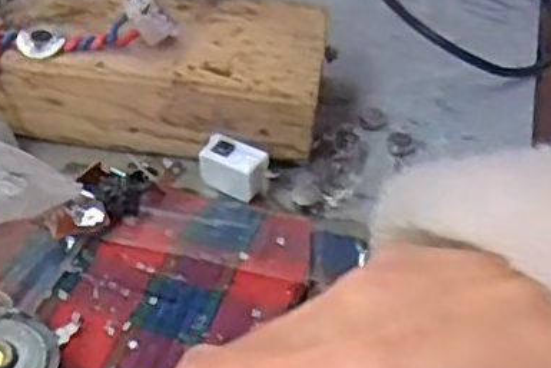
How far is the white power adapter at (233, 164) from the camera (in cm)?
33.8
